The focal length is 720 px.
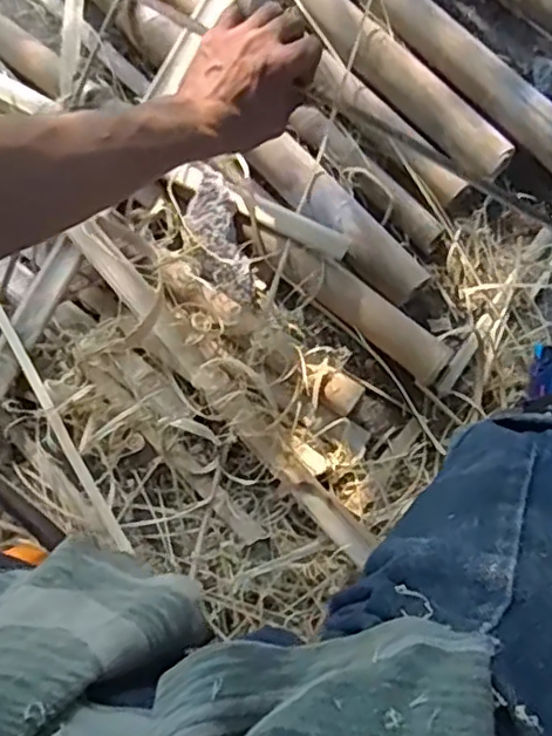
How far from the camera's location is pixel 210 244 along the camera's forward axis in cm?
67.5

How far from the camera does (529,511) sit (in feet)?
1.02

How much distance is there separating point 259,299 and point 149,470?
190 mm

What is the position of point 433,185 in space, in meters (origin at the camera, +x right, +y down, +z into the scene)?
(0.157, -0.183, 0.701)

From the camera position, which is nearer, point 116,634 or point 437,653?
point 437,653

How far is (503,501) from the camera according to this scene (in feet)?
1.05

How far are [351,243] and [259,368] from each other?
0.14 metres

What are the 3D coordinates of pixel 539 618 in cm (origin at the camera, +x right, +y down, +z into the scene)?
(8.7, 8.2, 23.5)

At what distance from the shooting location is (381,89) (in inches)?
27.84

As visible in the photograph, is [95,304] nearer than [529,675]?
No

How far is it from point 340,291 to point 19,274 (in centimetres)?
31.3

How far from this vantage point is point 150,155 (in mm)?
497

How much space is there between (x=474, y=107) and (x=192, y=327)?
1.186 ft

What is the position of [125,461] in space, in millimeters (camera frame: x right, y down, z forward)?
(-137, 85, 681)

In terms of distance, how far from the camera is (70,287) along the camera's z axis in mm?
696

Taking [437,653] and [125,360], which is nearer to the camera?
[437,653]

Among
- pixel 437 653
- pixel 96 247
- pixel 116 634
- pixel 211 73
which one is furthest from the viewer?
pixel 96 247

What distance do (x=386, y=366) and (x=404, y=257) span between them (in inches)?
4.17

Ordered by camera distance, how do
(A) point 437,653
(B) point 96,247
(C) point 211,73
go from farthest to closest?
(B) point 96,247 > (C) point 211,73 > (A) point 437,653

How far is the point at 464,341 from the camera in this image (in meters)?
0.69

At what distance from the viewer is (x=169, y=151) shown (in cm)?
50.8

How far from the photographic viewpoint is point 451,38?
2.295 ft
